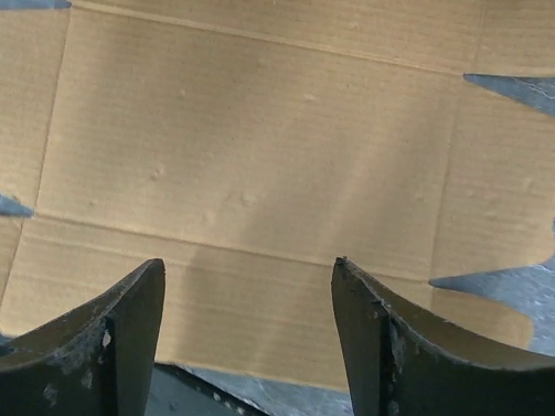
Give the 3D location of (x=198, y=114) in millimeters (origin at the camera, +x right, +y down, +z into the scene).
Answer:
(-34, -40, 183)

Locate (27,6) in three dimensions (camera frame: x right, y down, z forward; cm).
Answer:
(-10.8, -8.7, 18.0)

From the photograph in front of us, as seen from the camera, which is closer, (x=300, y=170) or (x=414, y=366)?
(x=414, y=366)

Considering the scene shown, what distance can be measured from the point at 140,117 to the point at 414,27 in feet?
0.404

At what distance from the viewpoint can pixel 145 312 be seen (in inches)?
4.79

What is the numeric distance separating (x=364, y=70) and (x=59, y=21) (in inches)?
5.20

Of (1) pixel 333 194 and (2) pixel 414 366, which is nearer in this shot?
(2) pixel 414 366

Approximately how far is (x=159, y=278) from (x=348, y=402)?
100 mm

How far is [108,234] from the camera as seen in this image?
0.178m

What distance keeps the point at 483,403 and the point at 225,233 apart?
135 mm

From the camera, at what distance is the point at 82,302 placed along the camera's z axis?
0.177 m

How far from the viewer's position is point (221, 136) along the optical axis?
18.3 centimetres

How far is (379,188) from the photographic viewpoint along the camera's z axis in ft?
0.609

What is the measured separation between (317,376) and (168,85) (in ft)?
0.456

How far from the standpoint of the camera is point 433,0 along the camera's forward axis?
0.625 ft

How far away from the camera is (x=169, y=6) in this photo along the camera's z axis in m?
0.183

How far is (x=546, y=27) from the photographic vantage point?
7.56 inches

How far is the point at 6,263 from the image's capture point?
0.175m

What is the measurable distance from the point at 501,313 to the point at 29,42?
23.4 centimetres

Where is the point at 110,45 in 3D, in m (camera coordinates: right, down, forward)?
(-0.071, -0.069, 0.181)
